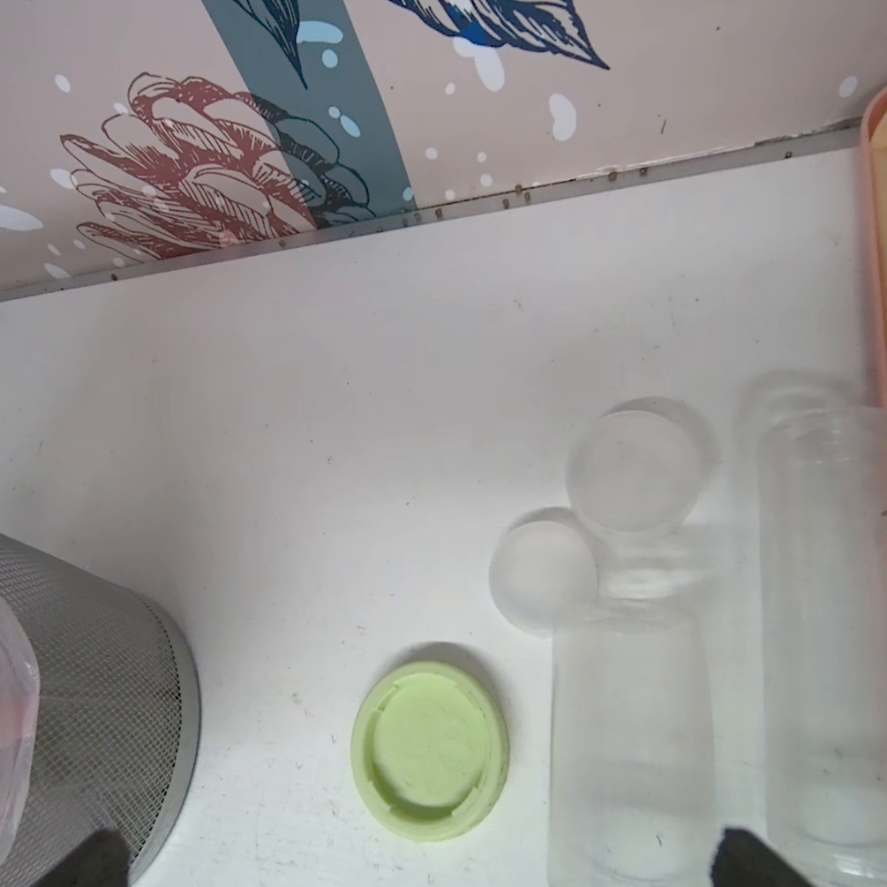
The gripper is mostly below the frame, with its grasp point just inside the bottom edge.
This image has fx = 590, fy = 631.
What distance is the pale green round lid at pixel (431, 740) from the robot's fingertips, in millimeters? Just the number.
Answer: 216
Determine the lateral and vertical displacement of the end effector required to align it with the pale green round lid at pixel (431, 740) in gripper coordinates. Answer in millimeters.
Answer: 6 right, 141 down
